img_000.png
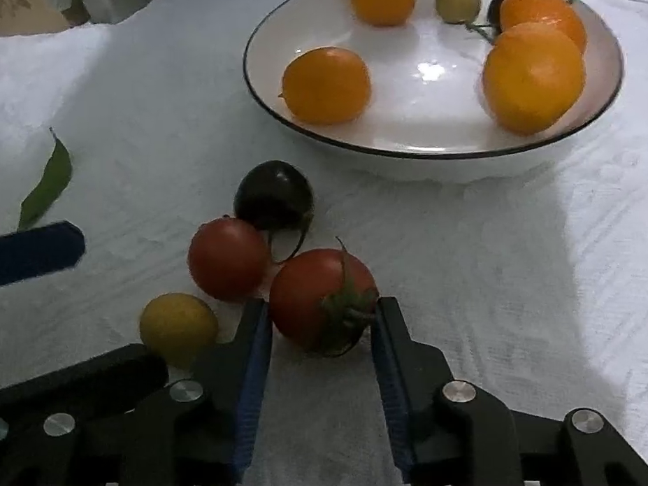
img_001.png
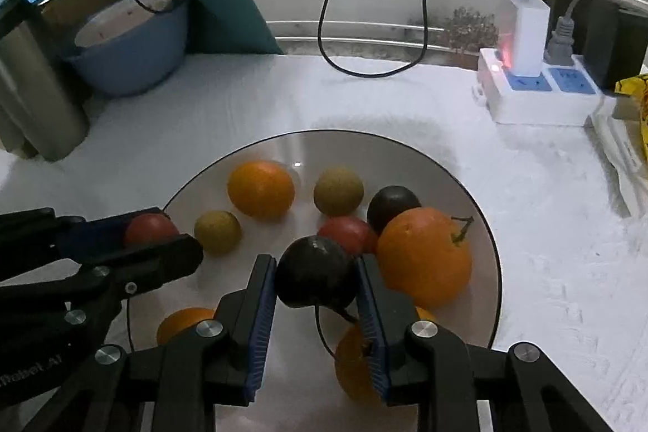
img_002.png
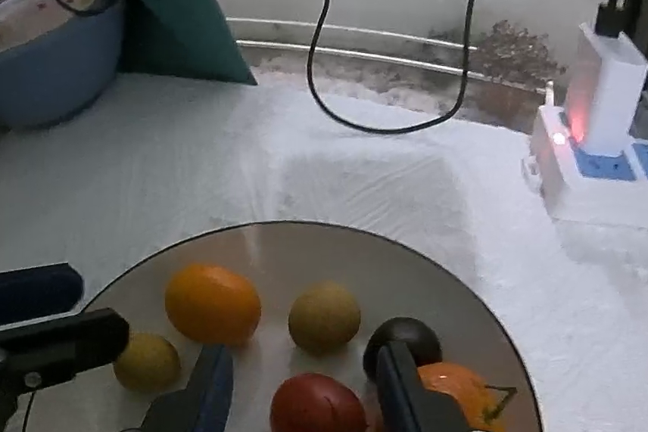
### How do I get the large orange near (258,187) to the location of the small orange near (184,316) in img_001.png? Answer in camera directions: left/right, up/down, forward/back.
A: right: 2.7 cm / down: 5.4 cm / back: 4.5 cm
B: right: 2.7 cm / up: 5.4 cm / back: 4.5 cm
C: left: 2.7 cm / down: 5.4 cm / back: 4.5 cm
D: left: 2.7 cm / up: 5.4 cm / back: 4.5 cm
C

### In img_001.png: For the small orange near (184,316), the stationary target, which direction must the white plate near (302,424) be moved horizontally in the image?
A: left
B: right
A

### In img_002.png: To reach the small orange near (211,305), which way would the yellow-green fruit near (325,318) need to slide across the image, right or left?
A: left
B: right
A

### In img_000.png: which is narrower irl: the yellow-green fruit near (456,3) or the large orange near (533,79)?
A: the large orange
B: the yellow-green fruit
B

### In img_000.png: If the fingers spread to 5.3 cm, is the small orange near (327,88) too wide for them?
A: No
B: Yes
A

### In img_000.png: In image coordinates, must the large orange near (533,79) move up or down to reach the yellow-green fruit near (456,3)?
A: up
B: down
A

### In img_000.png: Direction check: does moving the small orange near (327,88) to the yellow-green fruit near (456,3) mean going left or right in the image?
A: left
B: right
B

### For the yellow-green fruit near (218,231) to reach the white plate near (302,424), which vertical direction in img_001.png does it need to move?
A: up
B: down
B

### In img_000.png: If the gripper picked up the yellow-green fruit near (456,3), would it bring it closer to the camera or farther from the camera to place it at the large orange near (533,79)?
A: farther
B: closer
B

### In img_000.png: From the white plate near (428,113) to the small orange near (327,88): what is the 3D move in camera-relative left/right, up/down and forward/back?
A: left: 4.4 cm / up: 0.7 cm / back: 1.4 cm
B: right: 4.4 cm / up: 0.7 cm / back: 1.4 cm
A

